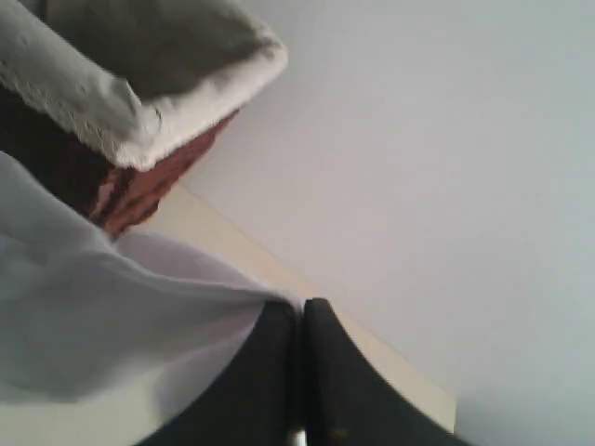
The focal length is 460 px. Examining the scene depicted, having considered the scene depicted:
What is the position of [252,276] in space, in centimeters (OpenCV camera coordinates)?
(-7.0, 11.5, 73.6)

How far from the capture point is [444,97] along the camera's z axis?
1.712 feet

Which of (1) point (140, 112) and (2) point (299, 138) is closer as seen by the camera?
(1) point (140, 112)

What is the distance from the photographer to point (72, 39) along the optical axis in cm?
59.1

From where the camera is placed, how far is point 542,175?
20.93 inches

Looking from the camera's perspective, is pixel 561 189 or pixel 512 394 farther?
pixel 512 394

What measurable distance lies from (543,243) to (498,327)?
0.568 ft

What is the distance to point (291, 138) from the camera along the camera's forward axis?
63.3 cm

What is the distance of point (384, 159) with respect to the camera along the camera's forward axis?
59.7cm

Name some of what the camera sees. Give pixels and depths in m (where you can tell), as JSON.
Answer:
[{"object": "pale wall", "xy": [418, 140], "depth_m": 0.563}, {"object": "T-shirt", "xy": [84, 325]}, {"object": "basket", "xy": [131, 194], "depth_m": 0.387}]

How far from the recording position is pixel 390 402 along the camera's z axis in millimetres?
72

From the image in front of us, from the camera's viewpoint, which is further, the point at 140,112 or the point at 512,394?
the point at 512,394

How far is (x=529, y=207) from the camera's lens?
22.08 inches

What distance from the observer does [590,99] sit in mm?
469

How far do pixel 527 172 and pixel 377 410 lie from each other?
0.54 meters

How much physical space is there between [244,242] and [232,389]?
2.317 feet

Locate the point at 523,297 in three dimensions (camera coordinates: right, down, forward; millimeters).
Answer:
(317, 129, 642)

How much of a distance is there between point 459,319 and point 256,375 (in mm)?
697
